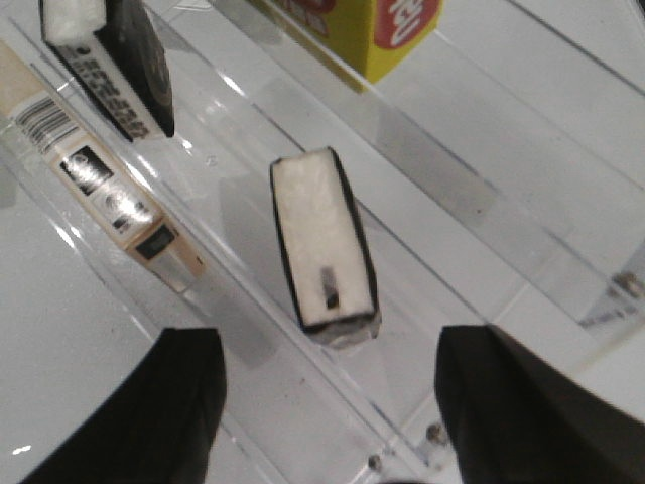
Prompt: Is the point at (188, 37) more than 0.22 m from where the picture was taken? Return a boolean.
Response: True

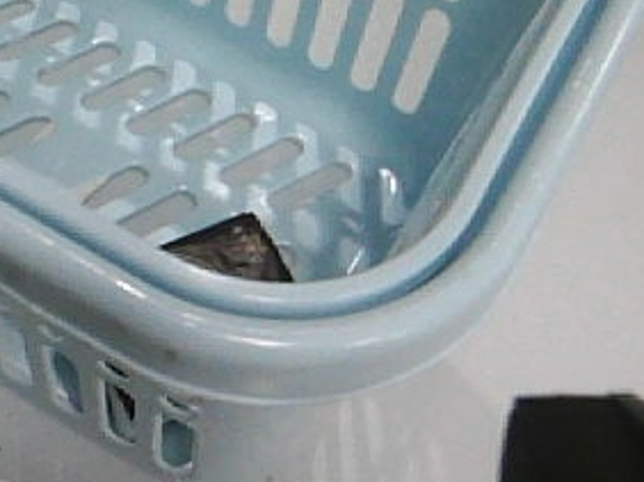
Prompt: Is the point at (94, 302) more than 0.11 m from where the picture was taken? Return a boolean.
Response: True

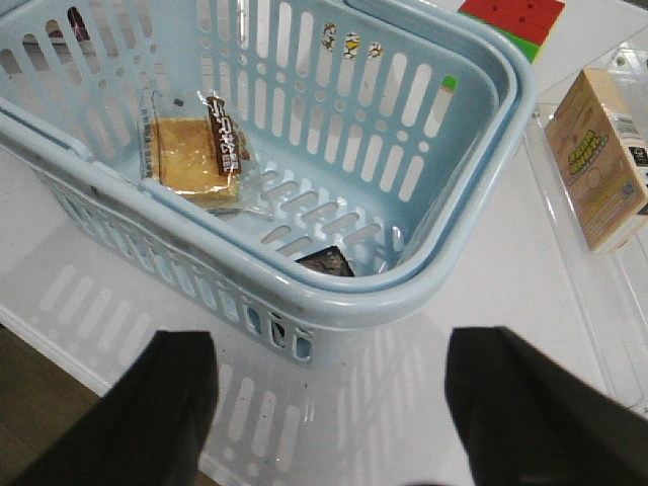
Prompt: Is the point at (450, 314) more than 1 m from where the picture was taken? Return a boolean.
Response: False

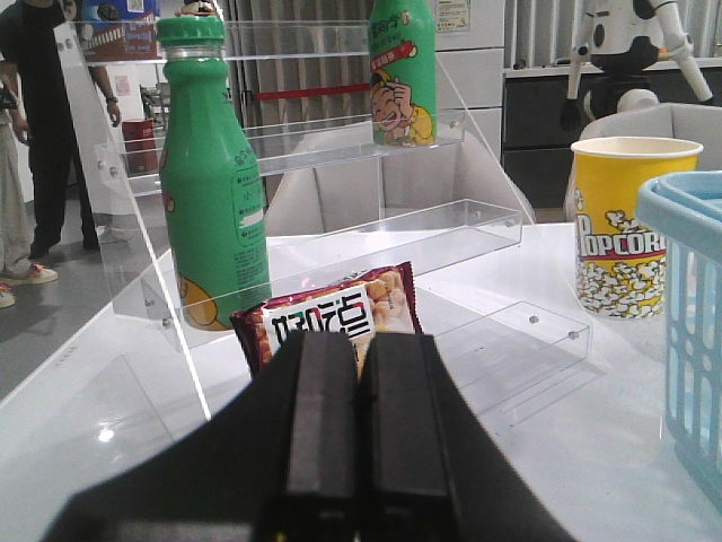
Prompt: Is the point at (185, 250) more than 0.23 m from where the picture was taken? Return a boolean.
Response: True

